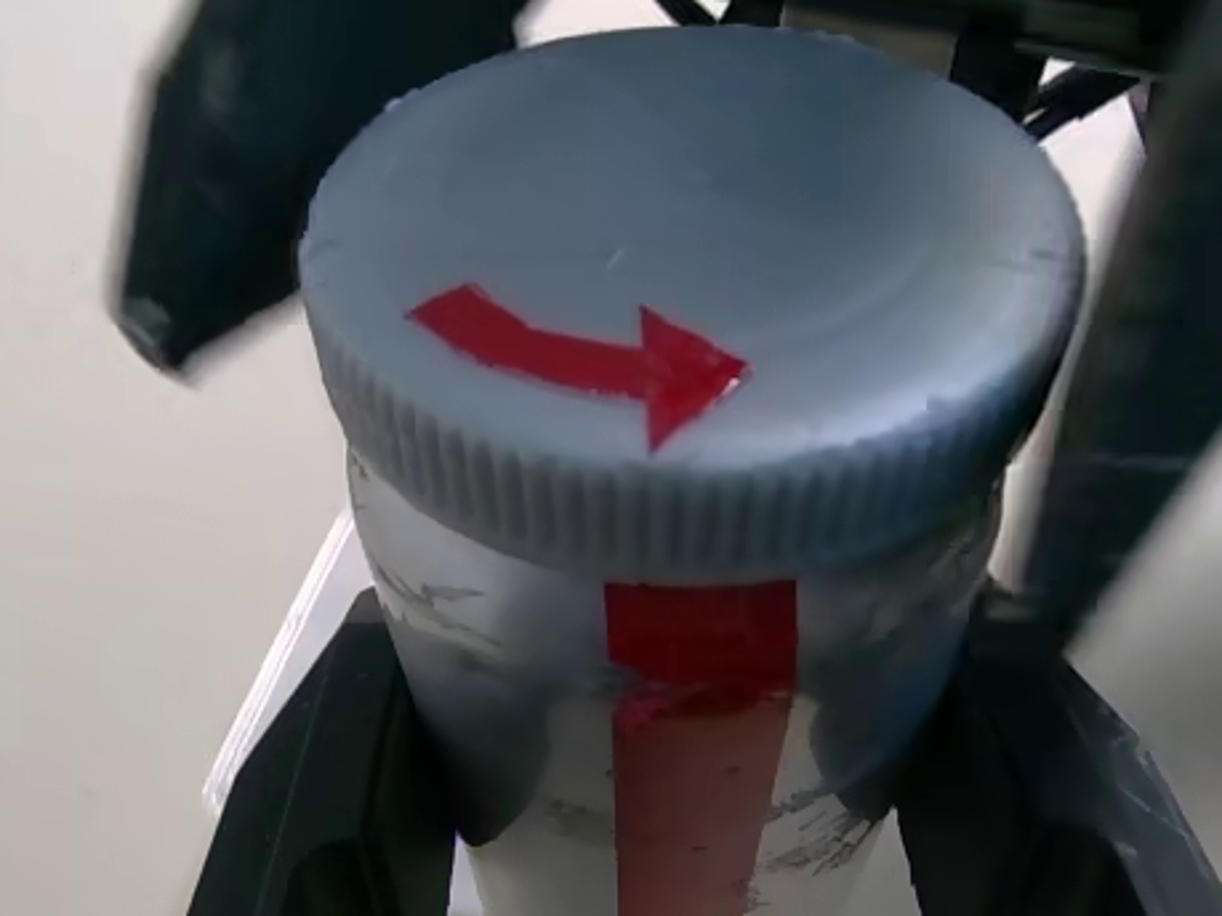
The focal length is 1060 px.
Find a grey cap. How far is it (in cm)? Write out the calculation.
Location: (682, 304)
Edges: (311, 317), (1080, 292)
Apparent size = sqrt((1080 - 311)^2 + (317 - 292)^2) = 769 px
Actual size: about 5.0 cm
Distance = focal length * actual size / apparent size = 1060 * 5.0 / 769 = 6.9 cm
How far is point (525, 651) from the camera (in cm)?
7.4
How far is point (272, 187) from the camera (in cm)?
9.6
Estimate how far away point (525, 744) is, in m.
0.083
